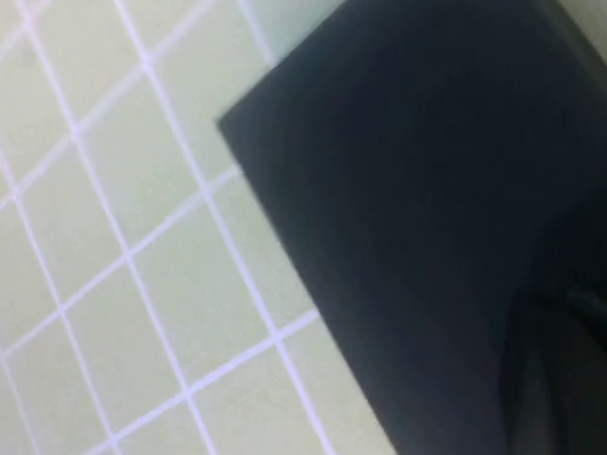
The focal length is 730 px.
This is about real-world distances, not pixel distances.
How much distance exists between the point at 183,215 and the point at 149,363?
4.7cm

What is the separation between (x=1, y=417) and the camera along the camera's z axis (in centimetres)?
26.3

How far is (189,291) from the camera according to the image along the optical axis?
0.693 feet

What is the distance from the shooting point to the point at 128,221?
22.4 centimetres

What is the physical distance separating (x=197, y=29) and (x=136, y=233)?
0.207 ft

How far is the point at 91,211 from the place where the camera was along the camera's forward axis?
0.762 ft

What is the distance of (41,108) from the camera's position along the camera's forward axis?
24.3 centimetres

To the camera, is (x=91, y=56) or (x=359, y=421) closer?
(x=359, y=421)

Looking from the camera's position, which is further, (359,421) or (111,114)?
(111,114)

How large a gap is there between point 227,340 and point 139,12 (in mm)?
100

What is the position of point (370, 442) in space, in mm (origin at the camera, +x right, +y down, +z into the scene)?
(16, 52, 182)

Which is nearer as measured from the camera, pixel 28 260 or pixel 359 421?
pixel 359 421

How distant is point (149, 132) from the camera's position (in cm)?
21.7

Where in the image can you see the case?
[412,191]

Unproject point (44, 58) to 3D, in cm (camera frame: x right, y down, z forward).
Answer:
(-8.5, -5.5, 24.1)

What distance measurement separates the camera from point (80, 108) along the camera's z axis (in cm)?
23.3

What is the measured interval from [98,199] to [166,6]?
2.49 inches

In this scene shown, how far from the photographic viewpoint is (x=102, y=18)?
226 millimetres
